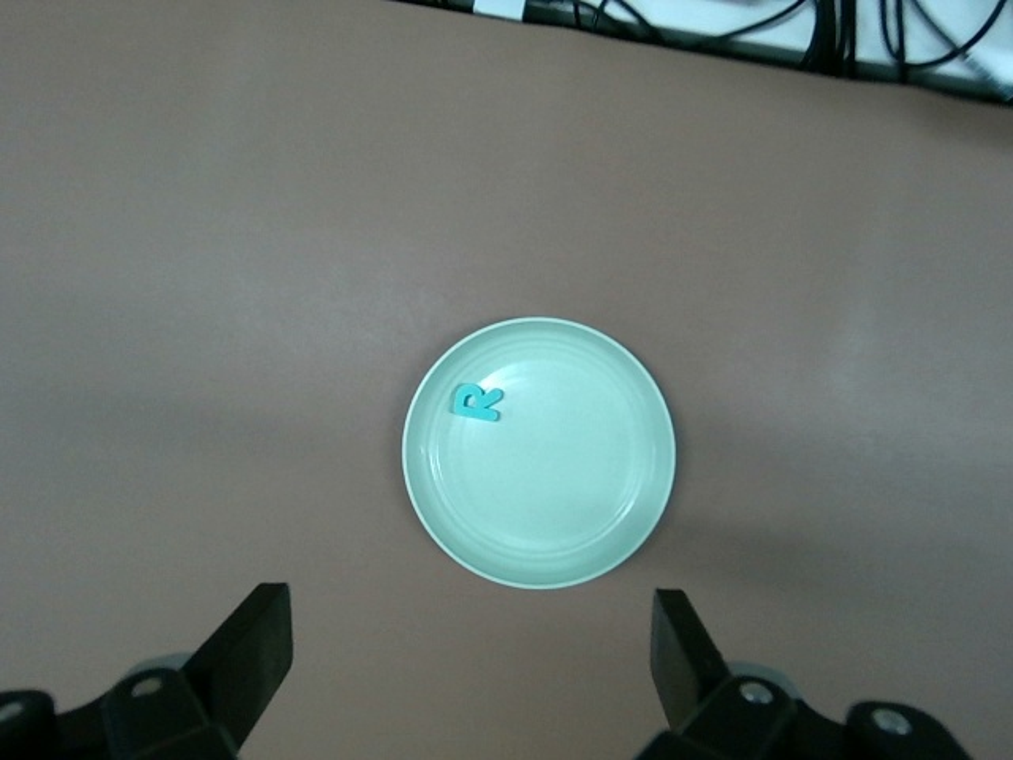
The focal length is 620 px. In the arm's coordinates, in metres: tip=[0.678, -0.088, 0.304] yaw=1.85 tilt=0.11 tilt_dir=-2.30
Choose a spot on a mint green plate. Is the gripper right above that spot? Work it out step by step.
Mint green plate: pixel (540, 444)
Spot straight below the gripper: (523, 470)
Offset right in the image ≈ 0.013 m
Offset up in the image ≈ 0.020 m
Image right, in the arm's axes = (cos(yaw), sin(yaw)) = (cos(1.85), sin(1.85)) = (-0.276, 0.961)
Image up, in the arm's axes = (-sin(yaw), cos(yaw)) = (-0.961, -0.276)
Move = offset right × image right + offset up × image up = 0.013 × (-0.276, 0.961) + 0.020 × (-0.961, -0.276) = (-0.023, 0.007) m
Goal = tip + move = (0.678, -0.088) + (-0.023, 0.007) = (0.655, -0.081) m
Distance to move = √((-0.023)² + 0.007²) = 0.024 m
Lined up (within 0.02 m)? 0.024 ≥ 0.02, so no
